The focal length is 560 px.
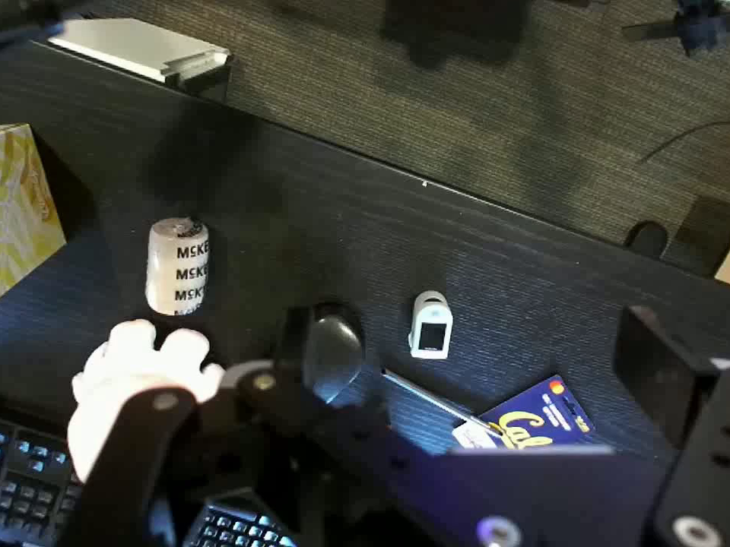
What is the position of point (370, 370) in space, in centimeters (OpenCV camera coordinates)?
(0.6, 10.3, 59.3)

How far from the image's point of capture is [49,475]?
2.042 feet

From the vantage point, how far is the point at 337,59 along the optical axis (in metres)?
1.360

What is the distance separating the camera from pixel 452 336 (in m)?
0.576

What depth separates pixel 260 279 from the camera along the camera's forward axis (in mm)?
548

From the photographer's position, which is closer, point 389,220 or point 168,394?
point 168,394

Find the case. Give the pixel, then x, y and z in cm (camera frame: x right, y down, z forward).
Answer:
(341, 351), at (-2.5, 8.1, 57.8)

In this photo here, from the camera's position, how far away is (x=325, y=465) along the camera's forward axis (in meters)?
0.089

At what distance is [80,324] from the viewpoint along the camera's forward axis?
22.29 inches

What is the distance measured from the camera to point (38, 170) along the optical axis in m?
0.491

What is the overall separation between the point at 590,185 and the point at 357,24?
72.9 cm

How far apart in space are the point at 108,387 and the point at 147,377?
0.034 metres

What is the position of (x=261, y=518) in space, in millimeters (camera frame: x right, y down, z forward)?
(-118, 282, 640)

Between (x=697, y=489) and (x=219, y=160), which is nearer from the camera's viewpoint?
(x=697, y=489)

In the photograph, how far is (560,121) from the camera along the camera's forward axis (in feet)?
4.645

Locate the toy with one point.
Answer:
[133,380]

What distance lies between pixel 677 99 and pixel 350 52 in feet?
2.692

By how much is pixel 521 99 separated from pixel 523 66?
79 mm

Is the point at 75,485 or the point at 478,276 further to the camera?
the point at 75,485
